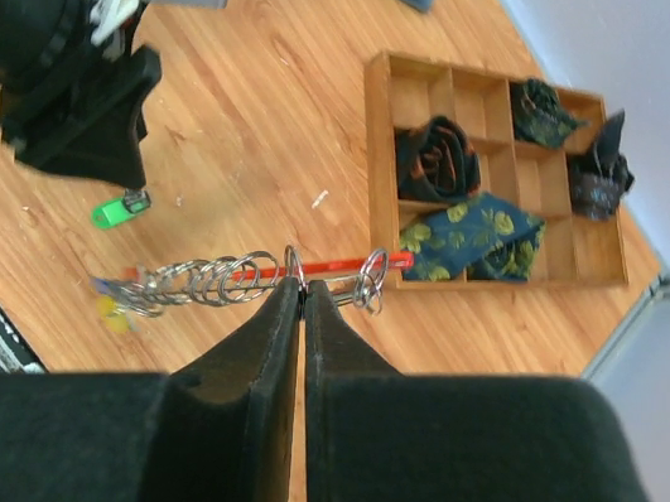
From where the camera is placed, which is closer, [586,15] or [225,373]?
[225,373]

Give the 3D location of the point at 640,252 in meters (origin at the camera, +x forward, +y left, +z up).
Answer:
(0.731, -0.451, -0.002)

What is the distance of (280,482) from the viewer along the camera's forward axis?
100 mm

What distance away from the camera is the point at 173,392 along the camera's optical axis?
0.039 meters

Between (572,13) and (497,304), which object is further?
(572,13)

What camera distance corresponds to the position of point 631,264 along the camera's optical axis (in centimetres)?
71.7

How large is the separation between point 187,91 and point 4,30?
0.872ft

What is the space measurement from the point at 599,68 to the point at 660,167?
161 mm

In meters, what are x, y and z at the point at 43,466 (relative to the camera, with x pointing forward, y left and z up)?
(0.030, 0.018, -0.013)

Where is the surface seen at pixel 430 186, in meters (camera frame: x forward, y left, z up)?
(0.496, -0.097, 0.066)

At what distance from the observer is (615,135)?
0.617 metres

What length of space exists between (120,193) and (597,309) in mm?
608

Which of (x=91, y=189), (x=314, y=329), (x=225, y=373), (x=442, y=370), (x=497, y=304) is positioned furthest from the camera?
(x=497, y=304)

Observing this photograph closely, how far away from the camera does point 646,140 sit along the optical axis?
2.206ft

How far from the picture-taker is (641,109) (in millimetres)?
651

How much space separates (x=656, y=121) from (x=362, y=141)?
16.16 inches

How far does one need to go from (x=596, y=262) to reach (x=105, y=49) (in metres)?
0.627

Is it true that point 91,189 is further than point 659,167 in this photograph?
No

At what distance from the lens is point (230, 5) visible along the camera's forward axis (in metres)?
0.507

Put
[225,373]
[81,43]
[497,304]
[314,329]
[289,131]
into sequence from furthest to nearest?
[497,304], [289,131], [81,43], [314,329], [225,373]

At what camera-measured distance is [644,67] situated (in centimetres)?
62.0

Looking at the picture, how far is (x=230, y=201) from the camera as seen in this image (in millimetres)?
480

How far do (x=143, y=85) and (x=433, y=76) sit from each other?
1.372 ft
